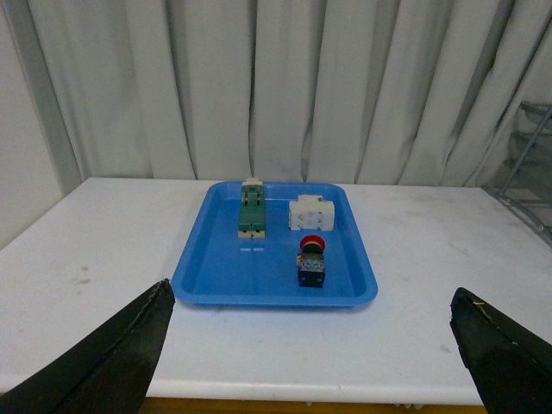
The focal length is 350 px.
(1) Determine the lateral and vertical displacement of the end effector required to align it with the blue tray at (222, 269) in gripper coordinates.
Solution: Left: 8.6 centimeters, down: 25.7 centimeters.
